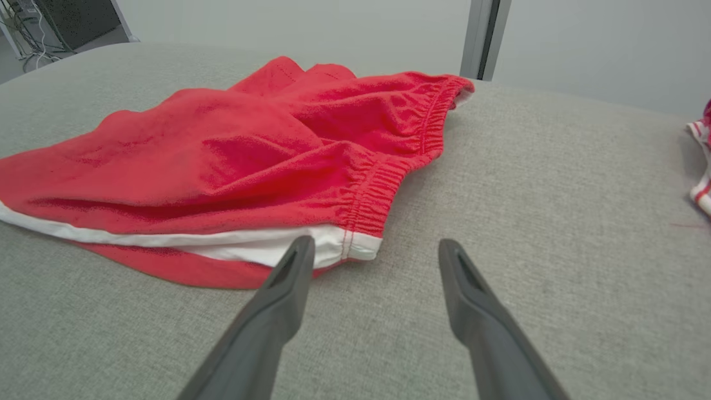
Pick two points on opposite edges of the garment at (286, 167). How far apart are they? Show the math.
Actual size ≈ 25.9 cm
Endpoints: (35, 230), (442, 129)
Apparent size = √((442 − 35)² + (230 − 129)²) = 419 px
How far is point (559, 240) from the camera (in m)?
0.178
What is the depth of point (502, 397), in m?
0.062
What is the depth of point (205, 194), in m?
0.148
